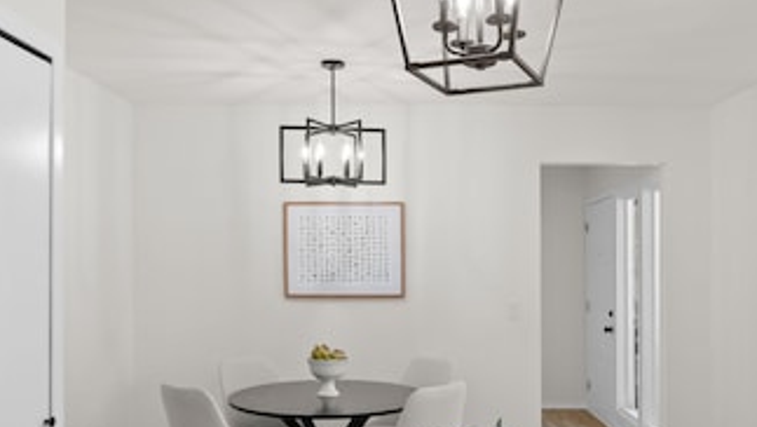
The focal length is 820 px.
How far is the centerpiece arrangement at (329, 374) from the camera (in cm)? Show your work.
Edges: (326, 343), (326, 398)
Real size ≈ 26.8 cm
Size in pixels = 398 - 343 = 55 px
Distance = focal length * real size / size in pixels = 820 * 26.8 / 55 = 399.6 cm
